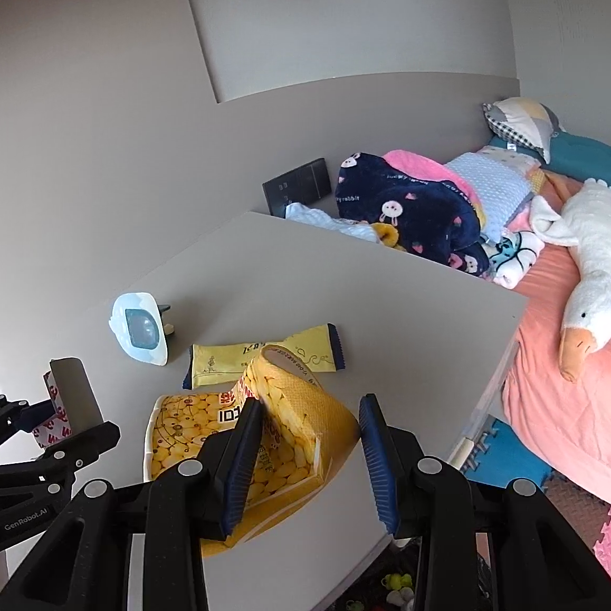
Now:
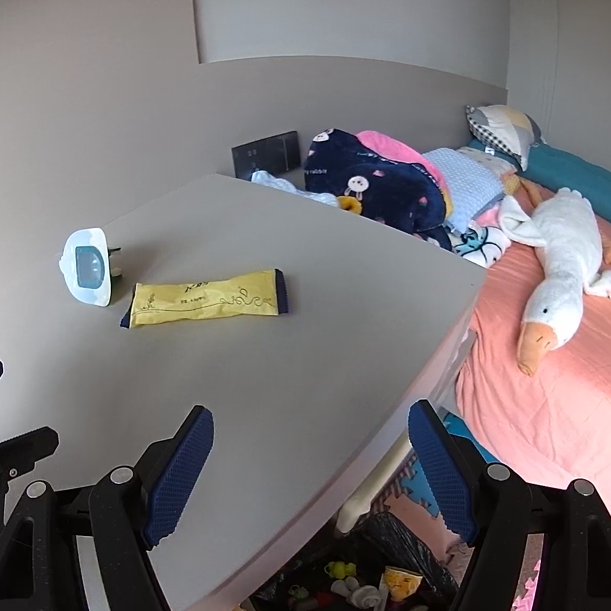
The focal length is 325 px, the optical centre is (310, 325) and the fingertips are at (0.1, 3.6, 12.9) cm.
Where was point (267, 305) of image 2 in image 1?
[324, 362]
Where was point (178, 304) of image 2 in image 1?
[239, 366]
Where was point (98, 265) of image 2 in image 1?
[151, 326]
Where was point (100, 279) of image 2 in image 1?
[155, 341]
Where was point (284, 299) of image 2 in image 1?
[340, 354]
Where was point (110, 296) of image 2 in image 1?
[167, 356]
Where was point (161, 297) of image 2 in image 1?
[221, 360]
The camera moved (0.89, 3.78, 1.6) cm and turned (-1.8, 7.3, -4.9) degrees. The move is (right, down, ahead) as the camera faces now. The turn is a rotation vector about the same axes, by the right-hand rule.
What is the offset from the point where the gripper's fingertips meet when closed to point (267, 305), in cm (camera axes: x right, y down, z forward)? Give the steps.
Same point in image 1: (324, 362)
Lens distortion: small
Without the rotation = (324, 362) rotated by (1.8, -7.3, 4.9) degrees = (280, 351)
Shift in y = 351 − 305 = 46 px
Pixels from centre = 351 − 325 = 26 px
Depth = (focal length × move down − pixels from centre × move ahead) / shift = (325 × 3.78 − 26 × 1.6) / 46 = (1228.5 − 41.6) / 46 = 1186.9 / 46 = 25.8 cm
Right of the camera = (x − centre x) × depth / focal length = (267 − 310) × 25.8 / 325 = -3.4 cm
Down from the camera = (y − centre y) × depth / focal length = (305 − 325) × 25.8 / 325 = -1.6 cm
Offset = (right, down, depth) − fingertips = (-3.4, -1.6, 25.8) − (0.1, 3.6, 12.9) = (-3.5, -5.2, 12.9) cm
Between the fingers? no
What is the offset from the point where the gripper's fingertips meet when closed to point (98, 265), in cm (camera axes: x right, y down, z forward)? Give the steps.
Same point in image 1: (151, 326)
Lens distortion: too large to triangulate
Depth by eye ≈ 26.8 cm
Right of the camera ≈ -21.0 cm
Down from the camera ≈ -5.9 cm
Offset = (right, down, depth) − fingertips = (-21.0, -5.9, 26.8) − (0.1, 3.6, 12.9) = (-21.1, -9.5, 13.9) cm
Between the fingers? no
